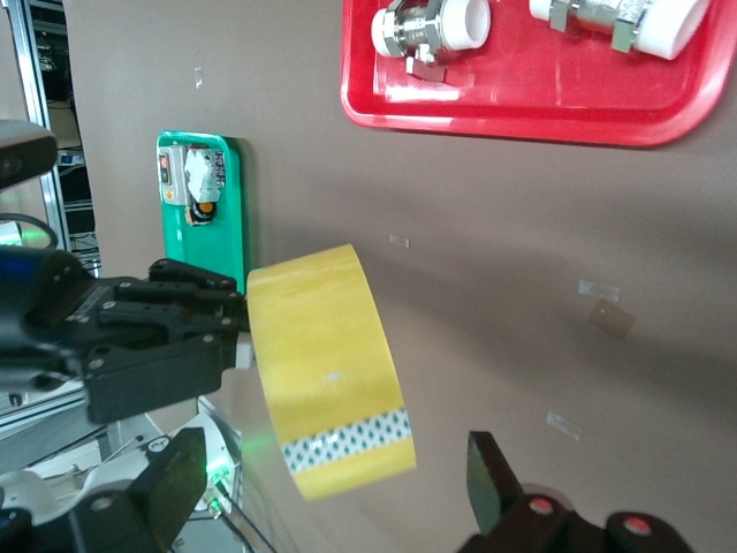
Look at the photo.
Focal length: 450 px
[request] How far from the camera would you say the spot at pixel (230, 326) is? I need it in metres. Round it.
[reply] Looks like 0.23 metres.
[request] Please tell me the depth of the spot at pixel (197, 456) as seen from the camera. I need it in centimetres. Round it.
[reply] About 14 centimetres.
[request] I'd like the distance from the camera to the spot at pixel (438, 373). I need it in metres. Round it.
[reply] Close to 0.49 metres.
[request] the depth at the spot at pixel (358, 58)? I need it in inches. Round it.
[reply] 18 inches.
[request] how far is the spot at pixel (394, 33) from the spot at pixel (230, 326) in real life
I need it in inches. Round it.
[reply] roughly 12 inches
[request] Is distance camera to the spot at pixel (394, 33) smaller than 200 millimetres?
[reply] No
